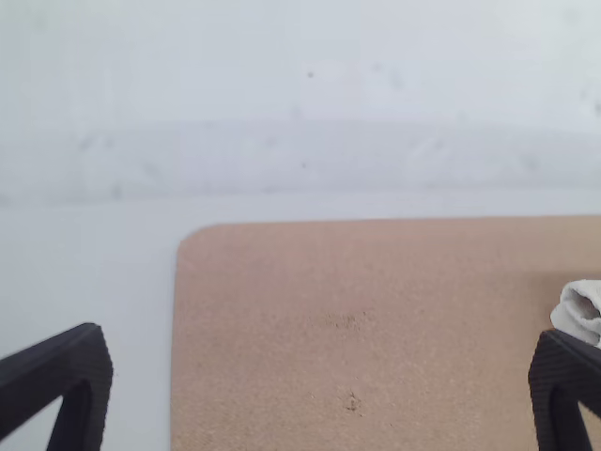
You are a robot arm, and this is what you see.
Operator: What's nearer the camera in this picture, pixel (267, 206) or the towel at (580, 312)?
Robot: The towel at (580, 312).
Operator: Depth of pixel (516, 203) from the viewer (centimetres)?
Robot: Roughly 52 cm.
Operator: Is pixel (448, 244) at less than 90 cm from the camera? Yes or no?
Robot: Yes.
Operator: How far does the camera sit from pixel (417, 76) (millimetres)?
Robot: Roughly 725 mm.
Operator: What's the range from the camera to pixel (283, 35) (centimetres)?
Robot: Roughly 66 cm.
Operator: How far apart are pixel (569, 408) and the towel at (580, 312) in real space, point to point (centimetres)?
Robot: Roughly 32 cm.
